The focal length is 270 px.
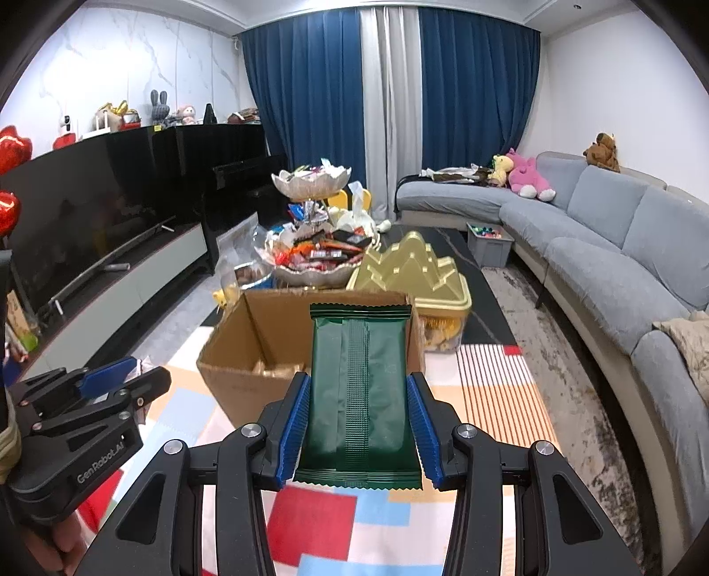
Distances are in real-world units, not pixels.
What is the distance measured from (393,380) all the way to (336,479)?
0.050 metres

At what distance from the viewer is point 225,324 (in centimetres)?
31.3

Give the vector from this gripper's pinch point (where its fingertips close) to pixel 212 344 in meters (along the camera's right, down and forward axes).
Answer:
(-0.169, 0.010, 0.151)

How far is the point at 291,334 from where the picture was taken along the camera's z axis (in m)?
0.396

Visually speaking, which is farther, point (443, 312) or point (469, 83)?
point (469, 83)

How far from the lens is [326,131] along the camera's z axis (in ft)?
7.185

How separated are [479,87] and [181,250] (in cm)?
285.4

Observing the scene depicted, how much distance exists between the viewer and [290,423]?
0.258 ft

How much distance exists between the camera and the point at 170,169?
1342 mm

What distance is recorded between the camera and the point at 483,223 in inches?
68.77

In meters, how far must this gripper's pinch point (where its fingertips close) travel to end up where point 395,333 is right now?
0.028

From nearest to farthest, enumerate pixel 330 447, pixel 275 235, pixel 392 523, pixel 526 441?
pixel 330 447 → pixel 392 523 → pixel 526 441 → pixel 275 235

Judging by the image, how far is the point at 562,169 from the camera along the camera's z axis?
5.180 ft

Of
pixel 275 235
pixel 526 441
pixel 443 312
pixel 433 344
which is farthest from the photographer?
pixel 275 235

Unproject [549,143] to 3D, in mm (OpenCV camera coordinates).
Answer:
(1985, -1683, 1948)

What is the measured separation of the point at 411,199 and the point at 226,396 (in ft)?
5.974

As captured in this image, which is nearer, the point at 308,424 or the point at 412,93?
the point at 308,424

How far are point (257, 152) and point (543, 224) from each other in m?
2.591

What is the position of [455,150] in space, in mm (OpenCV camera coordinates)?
(934, -1486, 2206)

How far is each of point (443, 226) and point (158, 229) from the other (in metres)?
1.983

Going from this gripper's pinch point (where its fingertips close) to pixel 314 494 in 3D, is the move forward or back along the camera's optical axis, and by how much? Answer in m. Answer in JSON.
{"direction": "forward", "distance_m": 0.135}

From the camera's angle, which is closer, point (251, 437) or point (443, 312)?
point (251, 437)

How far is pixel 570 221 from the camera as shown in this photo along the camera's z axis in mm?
1308

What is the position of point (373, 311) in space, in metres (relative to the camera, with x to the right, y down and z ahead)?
(0.007, 0.003, 0.138)

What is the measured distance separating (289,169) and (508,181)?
209.4 centimetres

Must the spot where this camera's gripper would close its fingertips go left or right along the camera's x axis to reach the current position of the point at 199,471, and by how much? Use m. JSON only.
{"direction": "left", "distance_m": 0.046}

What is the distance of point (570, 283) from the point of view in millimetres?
848
